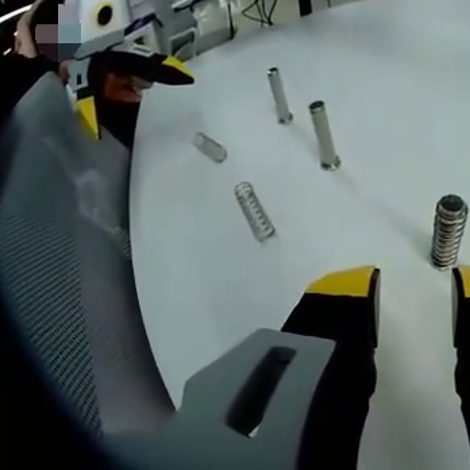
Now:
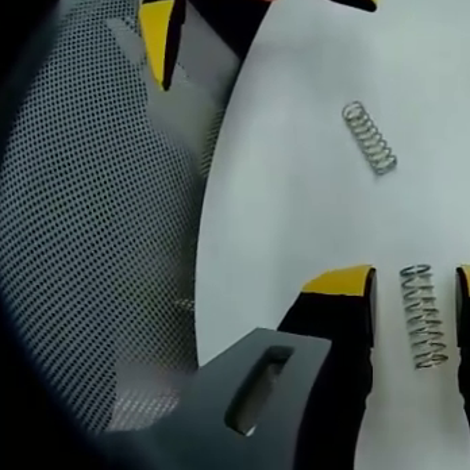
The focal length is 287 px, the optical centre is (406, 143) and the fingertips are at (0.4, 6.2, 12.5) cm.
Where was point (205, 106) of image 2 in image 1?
[113, 195]
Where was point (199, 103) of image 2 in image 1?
[108, 193]
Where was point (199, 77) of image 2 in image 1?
[107, 167]
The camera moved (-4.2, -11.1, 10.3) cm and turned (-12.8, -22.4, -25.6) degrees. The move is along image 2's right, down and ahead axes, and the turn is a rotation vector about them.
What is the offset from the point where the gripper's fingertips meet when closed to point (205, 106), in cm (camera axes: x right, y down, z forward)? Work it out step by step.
Match in image 1: (113, 195)
Lens distortion: too large to triangulate
Depth ≈ 19.1 cm
Right of the camera ≈ -16.3 cm
Down from the camera ≈ -3.0 cm
Offset = (right, down, depth) - fingertips = (-16.3, -3.0, 19.1) - (0.4, 6.2, 12.5) = (-16.7, -9.2, 6.6) cm
Between the fingers? no
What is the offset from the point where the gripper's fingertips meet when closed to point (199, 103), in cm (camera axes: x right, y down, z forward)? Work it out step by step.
Match in image 1: (108, 193)
Lens distortion: too large to triangulate
Depth ≈ 18.4 cm
Right of the camera ≈ -16.5 cm
Down from the camera ≈ -3.2 cm
Offset = (right, down, depth) - fingertips = (-16.5, -3.2, 18.4) - (0.4, 6.2, 12.5) = (-16.9, -9.4, 5.9) cm
Between the fingers? no
